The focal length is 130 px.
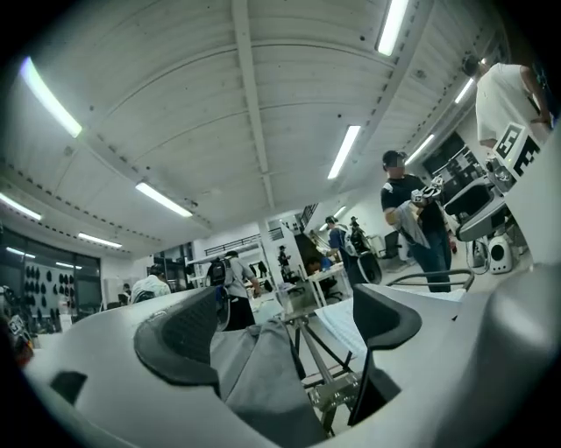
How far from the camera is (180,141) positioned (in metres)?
1.266

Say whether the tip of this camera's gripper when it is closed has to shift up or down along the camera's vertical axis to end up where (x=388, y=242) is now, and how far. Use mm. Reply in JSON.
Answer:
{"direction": "down", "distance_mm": 419}

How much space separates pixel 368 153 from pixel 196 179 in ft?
12.125

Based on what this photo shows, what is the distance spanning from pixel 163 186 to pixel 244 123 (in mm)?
1715

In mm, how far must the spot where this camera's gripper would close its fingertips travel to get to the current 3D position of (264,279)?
2877

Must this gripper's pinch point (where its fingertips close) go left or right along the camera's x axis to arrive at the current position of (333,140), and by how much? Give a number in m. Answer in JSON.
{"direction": "right", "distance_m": 0.881}

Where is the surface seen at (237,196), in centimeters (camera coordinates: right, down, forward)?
(-103.7, -60.2, 280.5)

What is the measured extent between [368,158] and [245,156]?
2.964 m

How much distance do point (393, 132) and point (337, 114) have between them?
5.628ft

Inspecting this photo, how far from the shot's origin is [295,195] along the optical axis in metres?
3.597

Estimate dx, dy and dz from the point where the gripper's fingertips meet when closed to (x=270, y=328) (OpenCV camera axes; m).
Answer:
(-0.063, 0.375, 0.345)

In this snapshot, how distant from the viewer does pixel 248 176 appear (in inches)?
92.58

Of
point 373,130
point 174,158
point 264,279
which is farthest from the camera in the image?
point 264,279

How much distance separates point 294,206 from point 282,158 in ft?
5.781

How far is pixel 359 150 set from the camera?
2.287 meters

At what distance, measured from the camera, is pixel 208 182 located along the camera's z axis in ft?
6.964

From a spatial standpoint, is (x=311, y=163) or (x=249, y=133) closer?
(x=249, y=133)

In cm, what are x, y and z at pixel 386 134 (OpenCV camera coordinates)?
(219.8, -193.3, 210.9)

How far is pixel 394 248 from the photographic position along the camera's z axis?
2719 millimetres

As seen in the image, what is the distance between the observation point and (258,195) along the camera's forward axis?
3039mm

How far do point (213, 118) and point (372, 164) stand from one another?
385.2 centimetres

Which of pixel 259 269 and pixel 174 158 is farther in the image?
pixel 259 269

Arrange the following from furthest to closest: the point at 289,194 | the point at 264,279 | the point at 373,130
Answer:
the point at 289,194 > the point at 264,279 > the point at 373,130

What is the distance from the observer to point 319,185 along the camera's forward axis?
11.256 feet

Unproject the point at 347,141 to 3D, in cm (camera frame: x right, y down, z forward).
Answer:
(92.1, -119.9, 163.7)

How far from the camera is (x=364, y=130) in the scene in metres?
1.955
